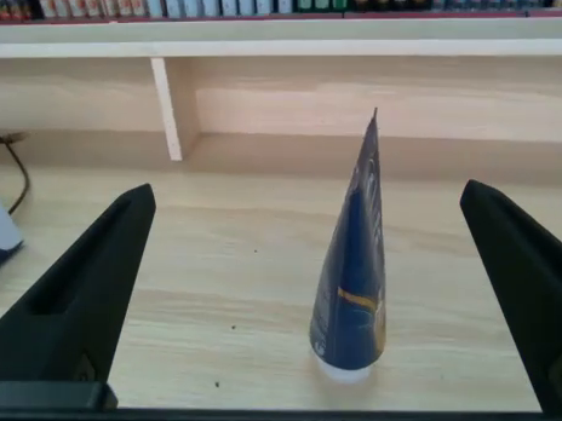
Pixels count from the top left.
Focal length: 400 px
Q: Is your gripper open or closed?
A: It is open.
Q: For the surface at [90, 382] and the surface at [488, 117], which is farther from the camera?
A: the surface at [488, 117]
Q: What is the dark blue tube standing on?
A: A light wooden surface.
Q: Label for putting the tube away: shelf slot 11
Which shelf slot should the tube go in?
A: The tube should go in shelf slot 11.
Q: does the tube near [353, 266] exceed 400 millimetres in distance from the camera
Answer yes or no.
A: no
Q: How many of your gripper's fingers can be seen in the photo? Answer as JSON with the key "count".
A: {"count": 2}
Q: How far away does the surface at [449, 125] sit from the point where this was shot? In millimetres, please. No need to be exact. Spell it out.
A: five hundred ninety-four millimetres
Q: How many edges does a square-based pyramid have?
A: A square-based pyramid has eight edges.
